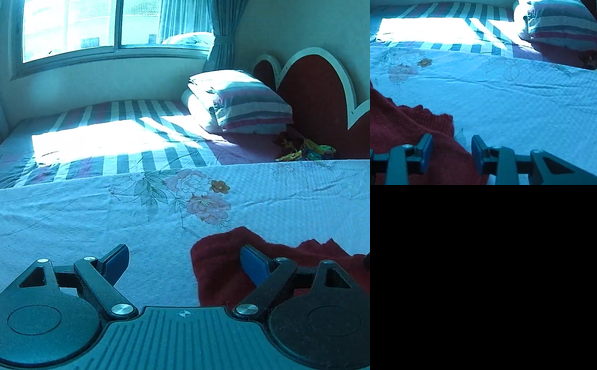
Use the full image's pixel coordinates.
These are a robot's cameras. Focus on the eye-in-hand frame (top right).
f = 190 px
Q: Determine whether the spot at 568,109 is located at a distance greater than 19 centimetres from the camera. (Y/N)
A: Y.
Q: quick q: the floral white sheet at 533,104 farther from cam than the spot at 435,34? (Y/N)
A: N.
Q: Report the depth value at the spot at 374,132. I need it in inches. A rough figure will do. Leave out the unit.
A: 5
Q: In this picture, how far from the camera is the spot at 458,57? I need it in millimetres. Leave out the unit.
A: 364
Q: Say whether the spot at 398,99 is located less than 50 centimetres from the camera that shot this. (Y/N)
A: Y.
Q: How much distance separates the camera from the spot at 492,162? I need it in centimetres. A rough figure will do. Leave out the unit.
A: 10
